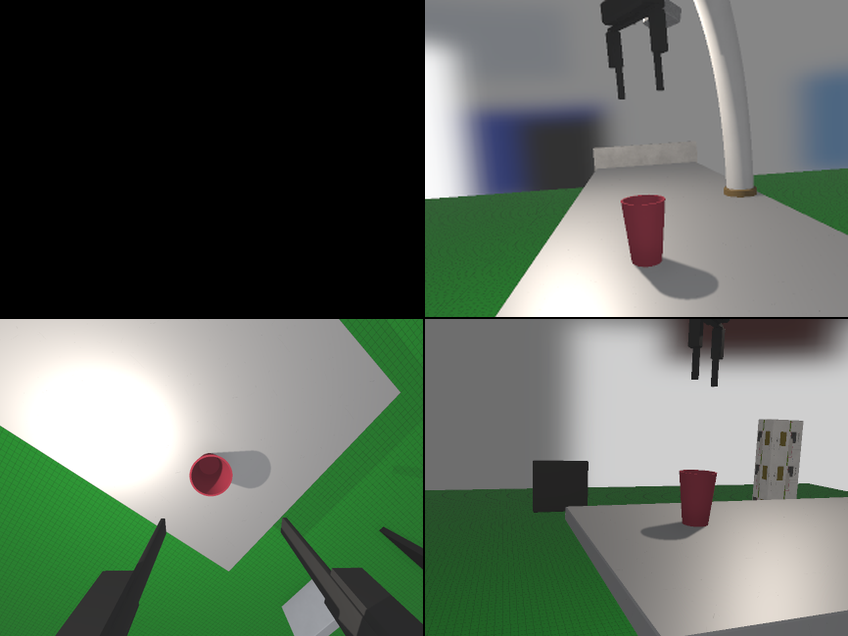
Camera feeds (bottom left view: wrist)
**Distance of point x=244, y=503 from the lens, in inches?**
~15.9in

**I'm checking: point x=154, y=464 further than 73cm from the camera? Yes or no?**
no

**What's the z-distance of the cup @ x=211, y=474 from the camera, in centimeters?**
~37.4cm

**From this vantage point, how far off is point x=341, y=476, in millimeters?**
~1121mm

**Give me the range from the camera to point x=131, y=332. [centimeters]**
~31.0cm

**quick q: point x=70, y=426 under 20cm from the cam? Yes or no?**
no

